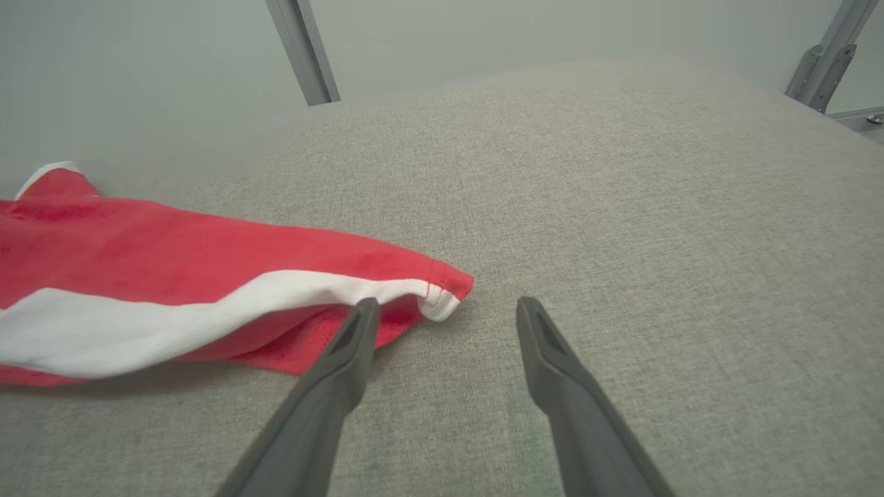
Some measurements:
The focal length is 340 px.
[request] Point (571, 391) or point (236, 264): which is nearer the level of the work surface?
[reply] point (236, 264)
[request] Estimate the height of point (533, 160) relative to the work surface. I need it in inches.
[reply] 0.0 inches
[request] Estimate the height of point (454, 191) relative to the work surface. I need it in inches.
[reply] 0.0 inches
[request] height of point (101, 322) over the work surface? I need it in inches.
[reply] 1.1 inches
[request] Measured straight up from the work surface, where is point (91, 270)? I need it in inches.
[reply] 1.1 inches
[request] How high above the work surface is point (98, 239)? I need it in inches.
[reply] 1.1 inches
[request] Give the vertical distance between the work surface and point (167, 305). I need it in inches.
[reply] 1.0 inches
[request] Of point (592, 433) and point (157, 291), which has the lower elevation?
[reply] point (157, 291)
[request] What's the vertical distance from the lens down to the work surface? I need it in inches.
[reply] 4.7 inches
